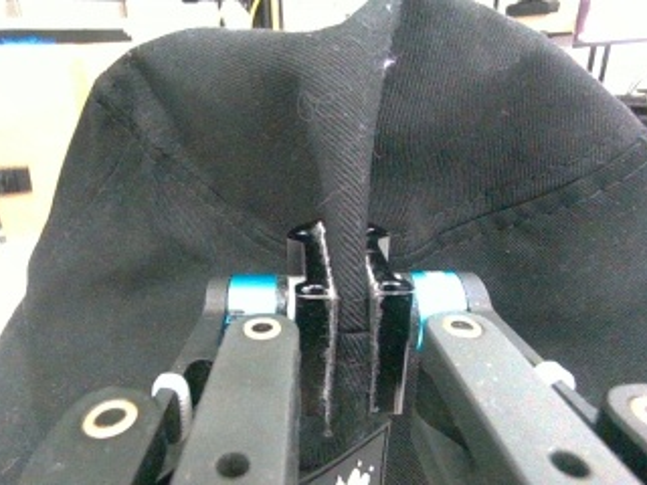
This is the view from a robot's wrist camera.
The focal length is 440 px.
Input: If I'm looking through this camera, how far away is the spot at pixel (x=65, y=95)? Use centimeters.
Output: 157 cm
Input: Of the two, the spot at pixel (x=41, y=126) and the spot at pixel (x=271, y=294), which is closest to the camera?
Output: The spot at pixel (x=271, y=294)
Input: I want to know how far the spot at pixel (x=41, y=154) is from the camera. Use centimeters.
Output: 158 cm
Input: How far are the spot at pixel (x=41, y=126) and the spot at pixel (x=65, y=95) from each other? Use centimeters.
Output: 14 cm
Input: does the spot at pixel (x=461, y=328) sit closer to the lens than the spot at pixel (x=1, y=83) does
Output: Yes
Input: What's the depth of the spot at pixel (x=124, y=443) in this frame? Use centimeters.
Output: 5 cm
